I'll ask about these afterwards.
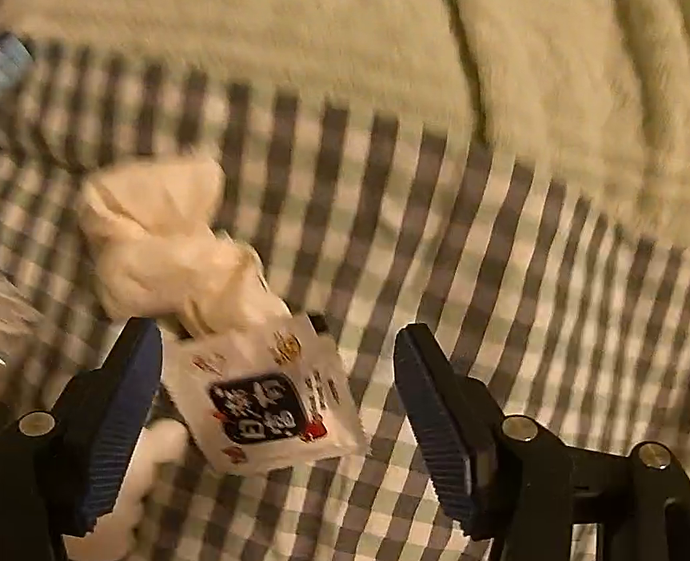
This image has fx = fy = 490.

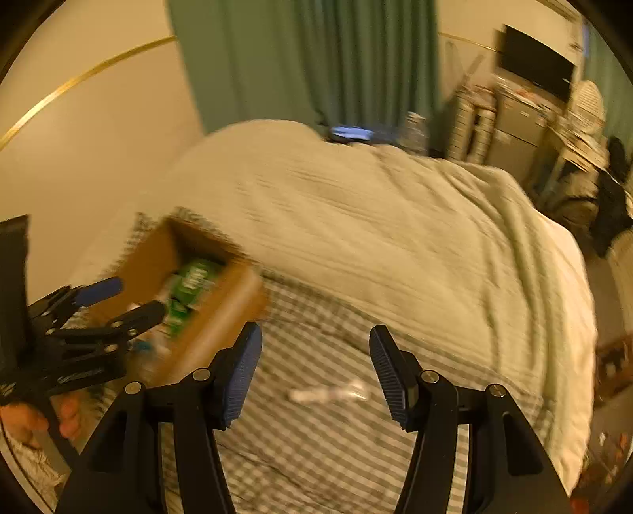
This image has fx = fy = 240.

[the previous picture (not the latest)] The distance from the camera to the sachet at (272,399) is 17 centimetres.
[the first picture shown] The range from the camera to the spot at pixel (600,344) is 19 centimetres.
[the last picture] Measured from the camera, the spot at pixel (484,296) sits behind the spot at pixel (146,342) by 9 centimetres.
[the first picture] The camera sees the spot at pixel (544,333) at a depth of 19 centimetres.
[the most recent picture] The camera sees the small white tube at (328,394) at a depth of 32 centimetres.
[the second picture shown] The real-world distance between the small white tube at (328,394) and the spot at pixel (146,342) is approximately 28 centimetres.
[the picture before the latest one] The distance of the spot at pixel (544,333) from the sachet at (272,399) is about 11 centimetres.
